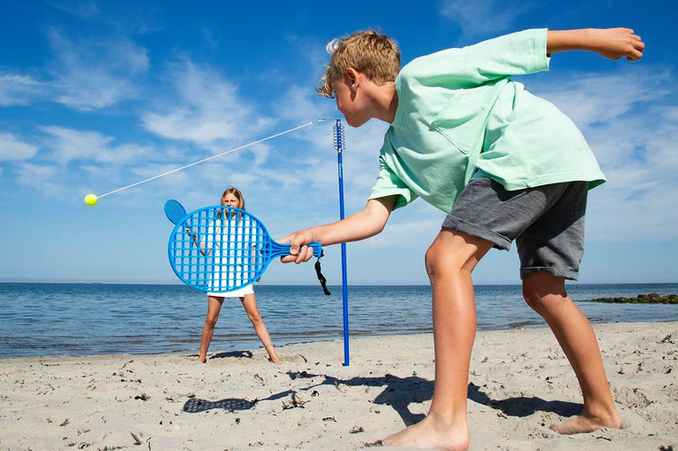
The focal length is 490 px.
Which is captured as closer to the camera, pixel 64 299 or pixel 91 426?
pixel 91 426

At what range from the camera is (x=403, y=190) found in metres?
2.33

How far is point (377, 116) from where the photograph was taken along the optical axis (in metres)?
2.32

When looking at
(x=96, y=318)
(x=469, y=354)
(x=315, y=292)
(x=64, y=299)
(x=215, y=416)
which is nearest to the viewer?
(x=469, y=354)

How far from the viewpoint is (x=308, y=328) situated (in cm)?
1067

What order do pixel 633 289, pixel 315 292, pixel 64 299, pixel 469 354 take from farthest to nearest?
pixel 633 289, pixel 315 292, pixel 64 299, pixel 469 354

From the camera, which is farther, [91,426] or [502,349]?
[502,349]

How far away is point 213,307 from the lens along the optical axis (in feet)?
16.5

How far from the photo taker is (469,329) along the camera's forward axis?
1.80 metres

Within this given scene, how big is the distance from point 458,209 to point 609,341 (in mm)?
3764

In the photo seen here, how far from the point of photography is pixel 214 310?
5.03 m

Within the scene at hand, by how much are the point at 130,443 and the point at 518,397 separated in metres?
1.97

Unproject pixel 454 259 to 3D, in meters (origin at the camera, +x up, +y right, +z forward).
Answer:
(-0.13, 0.44, 1.85)

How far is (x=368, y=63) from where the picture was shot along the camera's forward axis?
2217mm

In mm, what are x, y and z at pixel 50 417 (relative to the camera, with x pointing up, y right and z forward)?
(-980, -1468, 2496)

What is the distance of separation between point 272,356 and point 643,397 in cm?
359

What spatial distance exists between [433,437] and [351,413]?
764 millimetres

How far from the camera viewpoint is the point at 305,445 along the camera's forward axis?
6.35 ft

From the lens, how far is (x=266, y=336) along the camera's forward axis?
5.18 m

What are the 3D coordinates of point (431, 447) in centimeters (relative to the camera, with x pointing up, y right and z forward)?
(-77, 32, 171)

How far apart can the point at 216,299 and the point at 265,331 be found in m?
0.63

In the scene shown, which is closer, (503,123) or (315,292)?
(503,123)

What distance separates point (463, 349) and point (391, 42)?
1.44 metres
